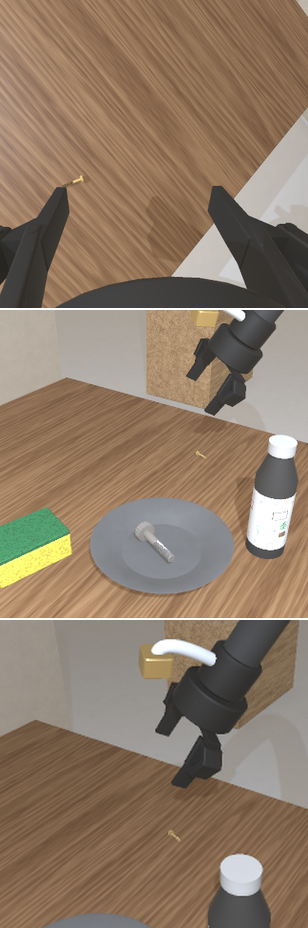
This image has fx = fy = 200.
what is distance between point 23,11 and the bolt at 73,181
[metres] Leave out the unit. 0.19
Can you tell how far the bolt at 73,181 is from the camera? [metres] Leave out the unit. 0.20
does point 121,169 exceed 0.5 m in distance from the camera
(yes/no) No
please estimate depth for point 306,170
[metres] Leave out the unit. 1.33
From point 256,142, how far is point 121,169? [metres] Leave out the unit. 0.19
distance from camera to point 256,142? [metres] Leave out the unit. 0.30
